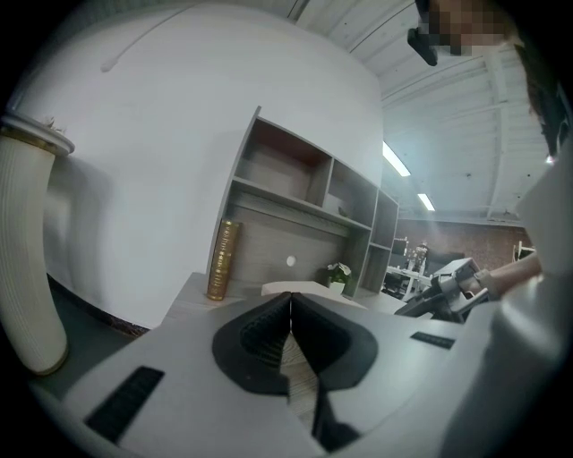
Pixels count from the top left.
**Question:** The point at <233, 153> closer than the point at <253, 115>?
**Answer:** no

**Question:** What is the direct line distance between the point at <253, 115> and the point at <386, 281> (inches)? Just the number.
**Answer:** 134.1

**Question:** Depth check: is the point at <281, 197> in front of the point at <214, 277> from the camera's point of view?
**Answer:** no

**Question:** What distance is the point at <386, 281> from the camera at (inches)? Just the number.
**Answer:** 95.5

**Question:** Give the depth of the point at <382, 277> relative to the camera. Give it in inches. Just the number.
**Answer:** 26.0

**Question:** Depth estimate for the point at <311, 181>, please. Give it in inches. Just the number.
**Answer:** 22.0

**Question:** Work out how far the point at <311, 181> is from the point at <214, 277>. Give it in inches. Just the number.
**Answer:** 19.8

